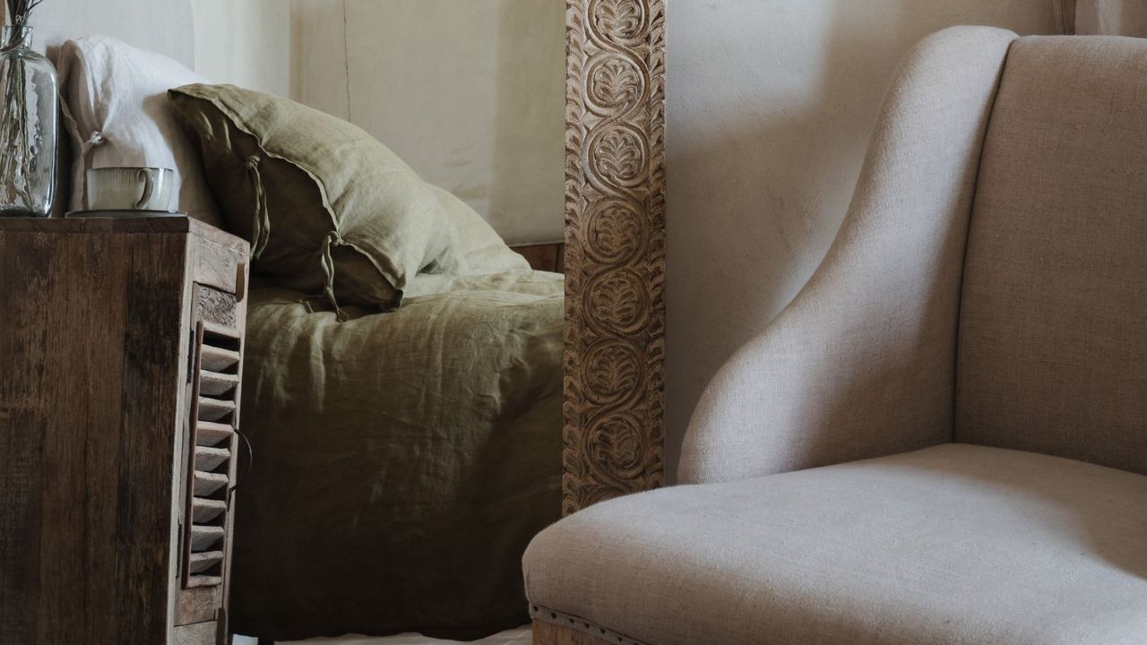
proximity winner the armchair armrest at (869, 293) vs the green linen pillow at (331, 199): the armchair armrest
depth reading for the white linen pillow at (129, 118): 7.0 feet
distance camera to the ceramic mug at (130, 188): 6.4 feet
